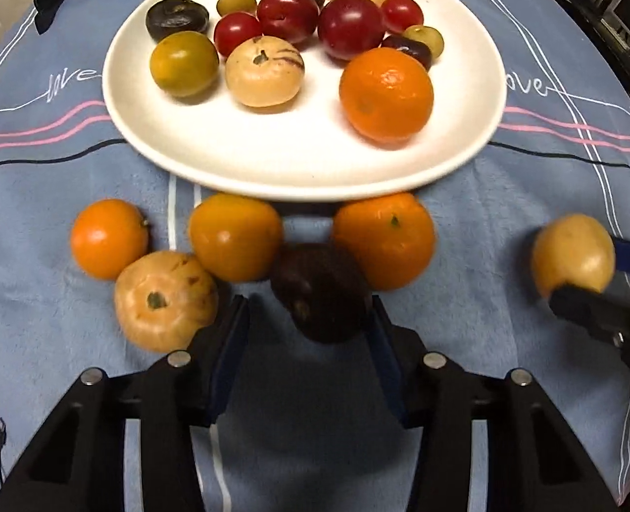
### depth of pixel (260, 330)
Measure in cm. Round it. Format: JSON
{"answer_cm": 13}

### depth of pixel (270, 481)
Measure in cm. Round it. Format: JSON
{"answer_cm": 11}

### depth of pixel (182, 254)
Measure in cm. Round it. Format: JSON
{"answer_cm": 11}

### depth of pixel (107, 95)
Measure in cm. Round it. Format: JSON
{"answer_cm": 11}

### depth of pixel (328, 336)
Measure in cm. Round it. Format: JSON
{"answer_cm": 11}

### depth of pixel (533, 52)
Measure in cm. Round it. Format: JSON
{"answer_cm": 18}

